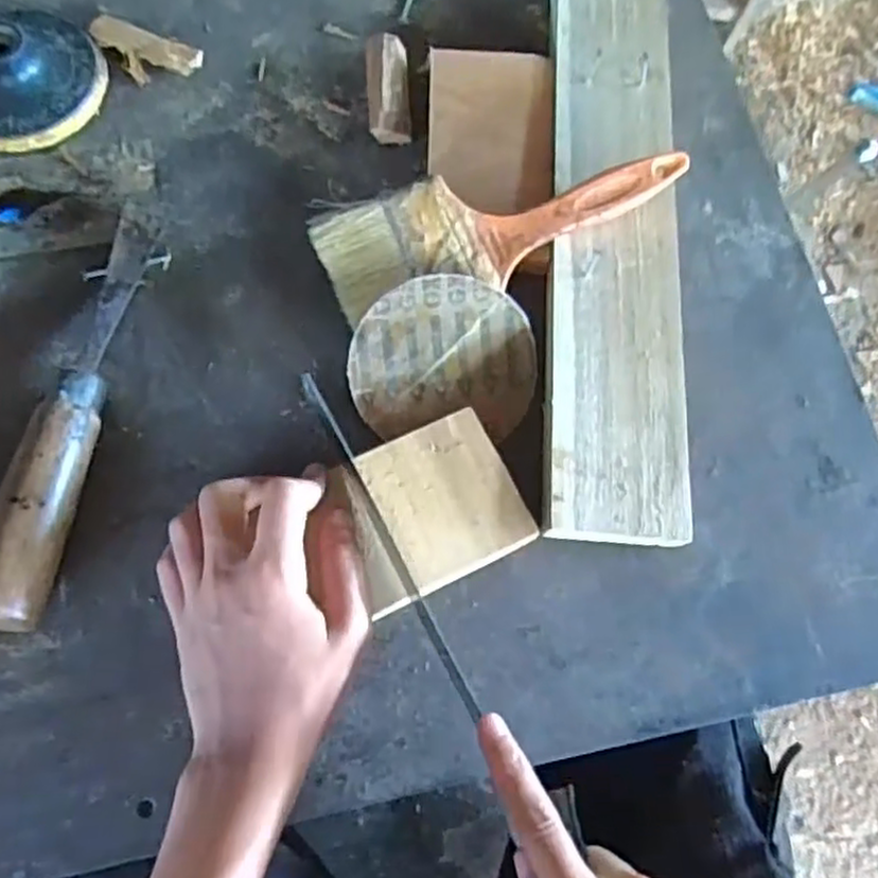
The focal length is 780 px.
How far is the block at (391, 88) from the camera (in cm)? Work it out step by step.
Opposite edges: (385, 32), (392, 144)
Actual size across the view: about 6.4 cm
Size in pixels = sqrt((392 - 385)^2 + (144 - 32)^2) = 112 px
Distance = focal length * actual size / size in pixels = 780 * 6.4 / 112 = 44.6 cm
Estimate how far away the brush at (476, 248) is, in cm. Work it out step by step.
Opposite edges: (317, 258), (689, 165)
Actual size across the view: about 19.7 cm
Size in pixels = sqrt((689 - 317)^2 + (258 - 165)^2) = 383 px
Distance = focal length * actual size / size in pixels = 780 * 19.7 / 383 = 40.1 cm
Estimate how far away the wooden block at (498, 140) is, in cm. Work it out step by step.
Opposite edges: (492, 52), (494, 213)
Actual size across the view: about 8.9 cm
Size in pixels = sqrt((494 - 492)^2 + (213 - 52)^2) = 161 px
Distance = focal length * actual size / size in pixels = 780 * 8.9 / 161 = 43.1 cm
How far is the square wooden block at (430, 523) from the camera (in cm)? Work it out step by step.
Opposite edges: (366, 595), (530, 513)
Actual size across the view: about 8.5 cm
Size in pixels = sqrt((530 - 366)^2 + (595 - 513)^2) = 183 px
Distance = focal length * actual size / size in pixels = 780 * 8.5 / 183 = 36.2 cm
